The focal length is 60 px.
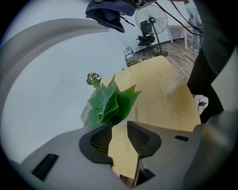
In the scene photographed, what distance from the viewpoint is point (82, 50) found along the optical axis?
452mm

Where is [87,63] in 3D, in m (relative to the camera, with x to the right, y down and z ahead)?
(-0.336, -0.332, 0.508)

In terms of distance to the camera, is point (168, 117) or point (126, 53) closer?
point (168, 117)

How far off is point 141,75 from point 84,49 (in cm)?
69.2

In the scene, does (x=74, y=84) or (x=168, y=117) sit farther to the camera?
(x=74, y=84)

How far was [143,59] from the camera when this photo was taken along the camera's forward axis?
161.3 centimetres

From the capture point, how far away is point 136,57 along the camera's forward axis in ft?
4.623

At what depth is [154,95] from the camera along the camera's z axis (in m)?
0.214

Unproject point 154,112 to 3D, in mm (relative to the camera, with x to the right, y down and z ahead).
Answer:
(131, 67, 183)

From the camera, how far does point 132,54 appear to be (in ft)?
4.789

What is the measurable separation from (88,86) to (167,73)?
591mm

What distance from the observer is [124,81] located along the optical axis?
1.221 ft

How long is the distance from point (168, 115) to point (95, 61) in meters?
0.809

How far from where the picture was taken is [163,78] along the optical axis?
0.218m

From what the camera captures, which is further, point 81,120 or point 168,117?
point 81,120

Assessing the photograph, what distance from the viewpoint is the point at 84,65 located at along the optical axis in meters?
0.472

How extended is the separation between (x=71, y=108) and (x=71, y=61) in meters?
0.399
